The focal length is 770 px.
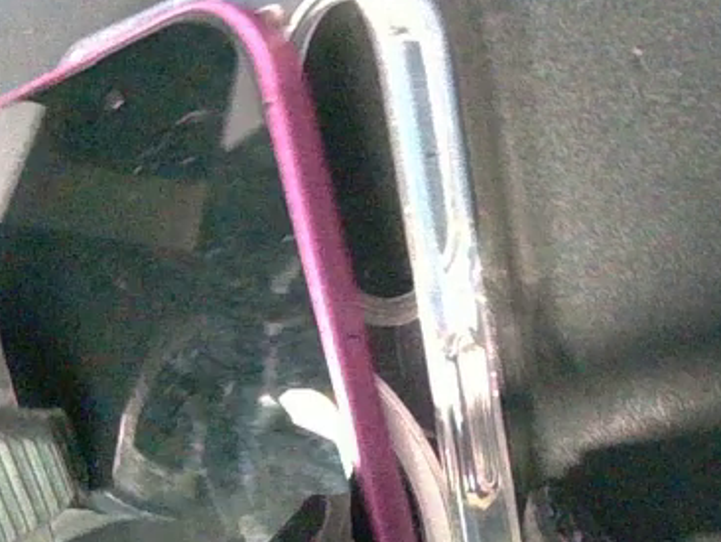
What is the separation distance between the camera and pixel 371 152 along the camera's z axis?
0.096 metres

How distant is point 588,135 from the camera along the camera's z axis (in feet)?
0.271

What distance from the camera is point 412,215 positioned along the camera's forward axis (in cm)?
9.0

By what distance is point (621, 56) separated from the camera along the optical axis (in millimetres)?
79

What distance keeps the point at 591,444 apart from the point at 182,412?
0.190ft

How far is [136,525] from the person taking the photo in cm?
12.9

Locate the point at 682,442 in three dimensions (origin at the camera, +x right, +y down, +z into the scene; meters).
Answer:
(0.035, 0.019, 0.082)

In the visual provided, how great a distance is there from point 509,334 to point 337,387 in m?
0.022

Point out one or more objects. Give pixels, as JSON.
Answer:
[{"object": "clear case wall", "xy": [438, 223]}]

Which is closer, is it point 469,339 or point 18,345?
point 469,339

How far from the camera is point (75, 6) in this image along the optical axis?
0.140 m

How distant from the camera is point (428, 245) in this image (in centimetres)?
9.0

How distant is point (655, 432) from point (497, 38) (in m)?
0.048

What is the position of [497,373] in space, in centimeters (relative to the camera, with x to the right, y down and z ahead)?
(1.6, 1.2, 9.1)

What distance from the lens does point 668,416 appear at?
8.2 centimetres

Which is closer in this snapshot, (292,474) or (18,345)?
(292,474)

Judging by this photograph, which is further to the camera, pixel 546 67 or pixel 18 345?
pixel 18 345

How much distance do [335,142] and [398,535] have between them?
1.93 inches
